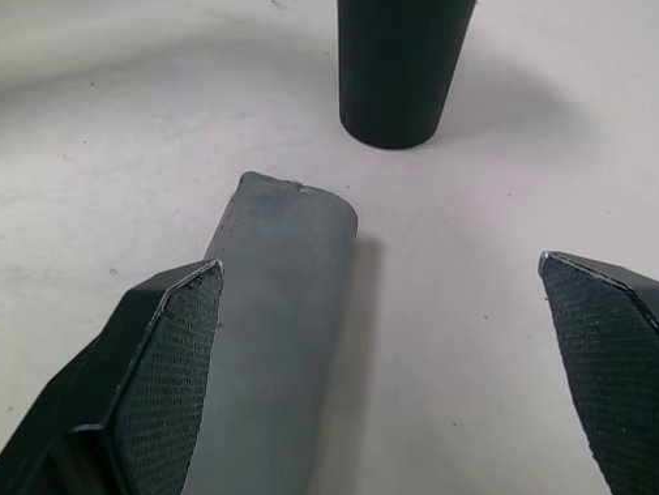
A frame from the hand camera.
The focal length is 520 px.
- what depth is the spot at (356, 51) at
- Approx. 23.6cm.
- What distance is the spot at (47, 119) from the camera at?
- Approx. 26.9cm.
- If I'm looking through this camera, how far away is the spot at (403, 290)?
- Approx. 20.8cm.
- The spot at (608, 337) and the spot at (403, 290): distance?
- Approx. 13.0cm.
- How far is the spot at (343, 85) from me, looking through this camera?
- Approx. 25.9cm.
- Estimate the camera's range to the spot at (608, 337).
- Approx. 7.9cm.
